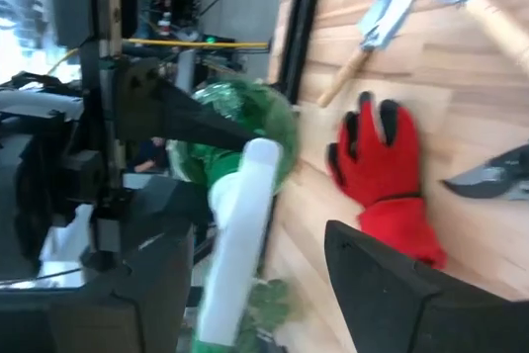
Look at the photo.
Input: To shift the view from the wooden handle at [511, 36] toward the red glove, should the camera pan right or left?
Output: left
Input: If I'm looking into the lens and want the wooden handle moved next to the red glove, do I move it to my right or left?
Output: right
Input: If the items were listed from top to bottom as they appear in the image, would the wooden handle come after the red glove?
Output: no
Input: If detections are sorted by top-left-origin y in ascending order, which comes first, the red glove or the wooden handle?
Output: the wooden handle
